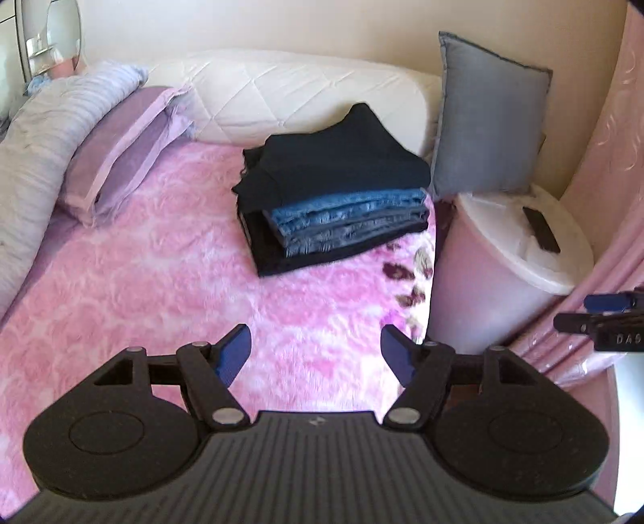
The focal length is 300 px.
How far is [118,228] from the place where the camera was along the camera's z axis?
584 mm

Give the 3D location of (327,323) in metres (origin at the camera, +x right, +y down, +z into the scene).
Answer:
(0.016, 0.106, 0.477)

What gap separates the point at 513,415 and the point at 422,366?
3.4 cm

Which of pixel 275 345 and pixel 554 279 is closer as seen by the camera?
pixel 275 345

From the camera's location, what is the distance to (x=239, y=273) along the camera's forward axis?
21.02 inches

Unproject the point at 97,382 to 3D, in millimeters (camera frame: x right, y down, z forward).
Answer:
(-64, 36, 64)

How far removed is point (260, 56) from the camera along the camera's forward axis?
74.4cm

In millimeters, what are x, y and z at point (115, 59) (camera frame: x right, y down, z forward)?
(-898, -882, 882)

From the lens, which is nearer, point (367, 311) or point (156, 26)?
point (367, 311)

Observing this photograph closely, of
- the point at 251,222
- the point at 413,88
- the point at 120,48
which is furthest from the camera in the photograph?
the point at 120,48

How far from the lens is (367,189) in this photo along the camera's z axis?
52.7cm

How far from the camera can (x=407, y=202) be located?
1.917 feet

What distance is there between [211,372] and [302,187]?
16.59 inches

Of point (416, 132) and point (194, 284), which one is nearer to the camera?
point (194, 284)

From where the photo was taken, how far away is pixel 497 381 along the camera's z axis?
0.066 metres

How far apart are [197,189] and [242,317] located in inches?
14.34

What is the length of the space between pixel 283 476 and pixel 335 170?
1.608 feet

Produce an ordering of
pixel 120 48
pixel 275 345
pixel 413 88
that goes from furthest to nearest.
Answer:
pixel 120 48, pixel 413 88, pixel 275 345

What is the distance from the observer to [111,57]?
87.3cm

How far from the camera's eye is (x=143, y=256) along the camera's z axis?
1.783 ft

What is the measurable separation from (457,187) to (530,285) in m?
0.318

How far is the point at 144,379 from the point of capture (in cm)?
7.0

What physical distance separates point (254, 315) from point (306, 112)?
0.548 metres
